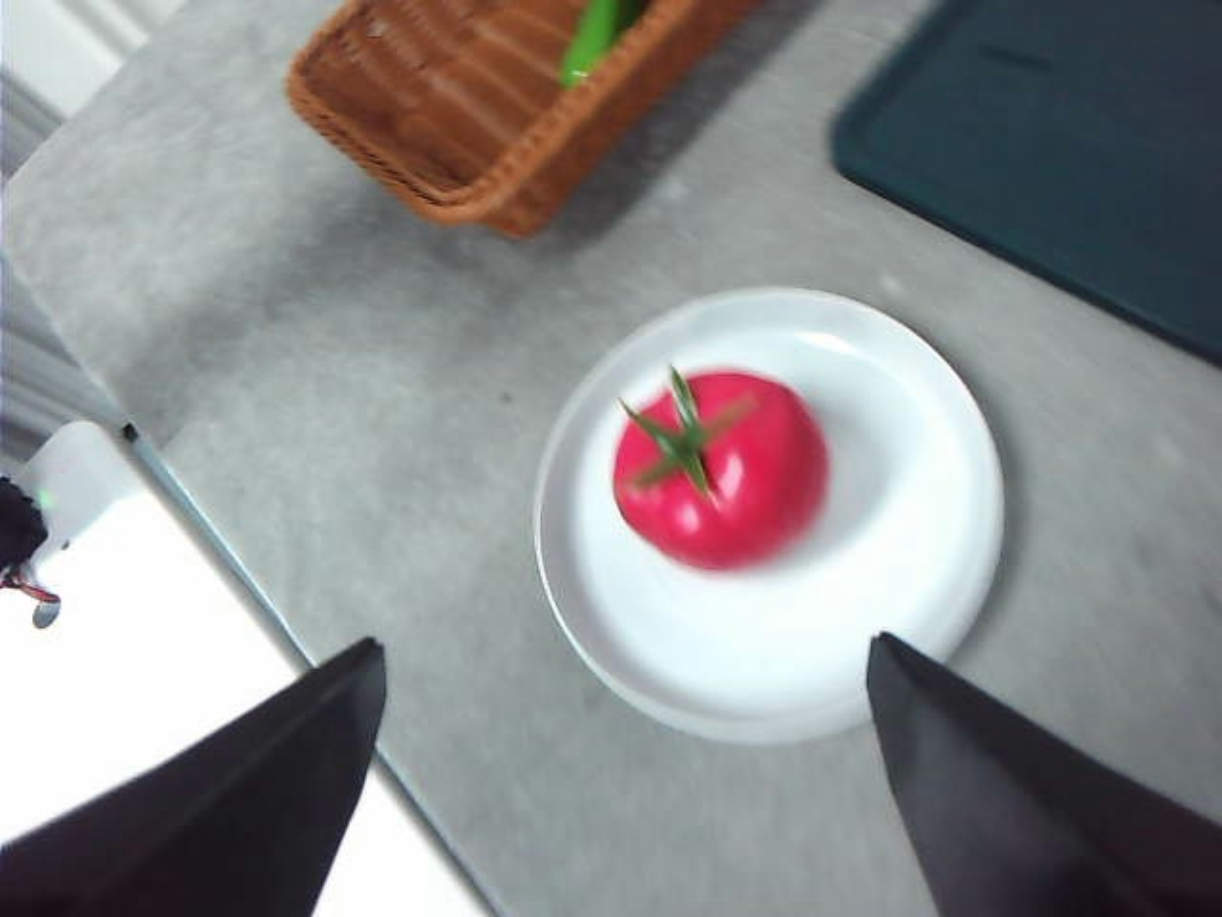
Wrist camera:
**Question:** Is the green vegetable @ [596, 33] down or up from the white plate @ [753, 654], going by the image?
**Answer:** Up.

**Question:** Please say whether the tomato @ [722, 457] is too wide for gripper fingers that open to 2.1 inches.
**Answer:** Yes.

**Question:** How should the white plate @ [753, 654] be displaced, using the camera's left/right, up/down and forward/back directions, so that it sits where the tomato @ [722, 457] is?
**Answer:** Left: 1 inch, then up: 3 inches, then back: 1 inch.

